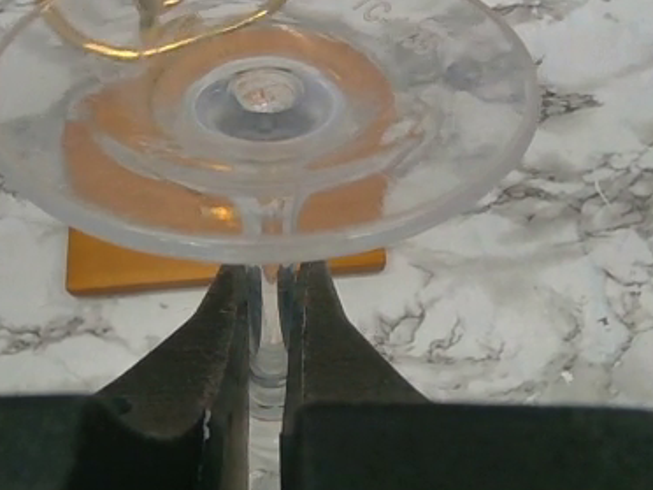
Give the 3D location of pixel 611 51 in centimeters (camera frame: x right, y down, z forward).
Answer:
(22.6, -15.3, 53.6)

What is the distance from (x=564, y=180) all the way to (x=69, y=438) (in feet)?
1.65

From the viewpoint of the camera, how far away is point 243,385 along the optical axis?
8.3 cm

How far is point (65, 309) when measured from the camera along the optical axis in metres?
0.47

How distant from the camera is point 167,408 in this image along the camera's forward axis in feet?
0.24

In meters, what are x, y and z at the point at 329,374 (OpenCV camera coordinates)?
(0.000, 0.016, 0.086)

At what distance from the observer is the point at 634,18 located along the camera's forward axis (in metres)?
0.55

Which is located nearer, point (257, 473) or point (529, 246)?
point (257, 473)

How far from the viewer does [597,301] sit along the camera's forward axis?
47.1 cm

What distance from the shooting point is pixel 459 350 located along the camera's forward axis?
0.46m

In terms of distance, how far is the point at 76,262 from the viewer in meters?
0.46

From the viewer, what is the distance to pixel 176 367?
8.9 cm

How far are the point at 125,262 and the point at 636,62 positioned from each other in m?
0.41

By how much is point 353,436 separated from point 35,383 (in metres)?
0.47

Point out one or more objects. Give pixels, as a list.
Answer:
- clear wine glass [258, 92]

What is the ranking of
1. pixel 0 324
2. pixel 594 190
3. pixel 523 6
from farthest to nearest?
1. pixel 523 6
2. pixel 594 190
3. pixel 0 324

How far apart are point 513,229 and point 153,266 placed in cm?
24.9

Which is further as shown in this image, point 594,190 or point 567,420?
point 594,190
